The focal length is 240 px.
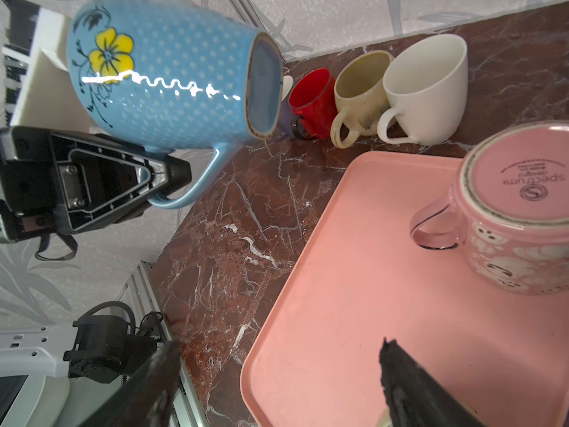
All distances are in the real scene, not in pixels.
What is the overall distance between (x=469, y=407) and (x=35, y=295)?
2.859ft

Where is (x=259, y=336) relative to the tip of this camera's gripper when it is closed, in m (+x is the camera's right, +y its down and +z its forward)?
(-0.033, 0.116, 0.251)

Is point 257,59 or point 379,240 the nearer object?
point 257,59

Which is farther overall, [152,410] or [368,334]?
[368,334]

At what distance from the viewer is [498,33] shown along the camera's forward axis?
0.358 meters

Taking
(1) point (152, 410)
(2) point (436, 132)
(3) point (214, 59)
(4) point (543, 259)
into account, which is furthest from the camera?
(2) point (436, 132)

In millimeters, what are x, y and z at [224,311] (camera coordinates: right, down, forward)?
(-109, 165, 425)

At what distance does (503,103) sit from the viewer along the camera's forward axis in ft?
1.019

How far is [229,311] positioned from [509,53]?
1.793ft

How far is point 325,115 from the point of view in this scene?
42.5 cm

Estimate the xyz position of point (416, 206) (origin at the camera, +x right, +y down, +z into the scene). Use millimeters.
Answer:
(168, -8, 311)

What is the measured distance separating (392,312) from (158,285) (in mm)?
545

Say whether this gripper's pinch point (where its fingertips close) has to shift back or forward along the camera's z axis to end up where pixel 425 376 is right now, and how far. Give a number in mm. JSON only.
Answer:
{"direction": "back", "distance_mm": 20}

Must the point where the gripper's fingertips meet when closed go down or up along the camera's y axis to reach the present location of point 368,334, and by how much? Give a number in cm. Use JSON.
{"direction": "down", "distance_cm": 7.9}

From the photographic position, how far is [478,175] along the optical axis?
0.177m

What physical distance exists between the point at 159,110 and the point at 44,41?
10.2 cm

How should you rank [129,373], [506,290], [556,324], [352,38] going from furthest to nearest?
1. [352,38]
2. [129,373]
3. [506,290]
4. [556,324]

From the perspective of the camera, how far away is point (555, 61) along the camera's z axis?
29.8cm

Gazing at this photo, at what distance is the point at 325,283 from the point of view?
336 millimetres

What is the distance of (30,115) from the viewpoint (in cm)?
15.6

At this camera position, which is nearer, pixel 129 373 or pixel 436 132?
pixel 436 132

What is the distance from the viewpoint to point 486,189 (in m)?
0.171

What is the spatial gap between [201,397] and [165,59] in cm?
43.4

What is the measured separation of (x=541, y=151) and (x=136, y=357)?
0.578 m

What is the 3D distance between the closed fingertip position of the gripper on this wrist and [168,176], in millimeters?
127

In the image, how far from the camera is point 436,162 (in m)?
0.316

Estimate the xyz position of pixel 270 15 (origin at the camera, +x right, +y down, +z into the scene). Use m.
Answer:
(-0.041, -0.511, 0.664)
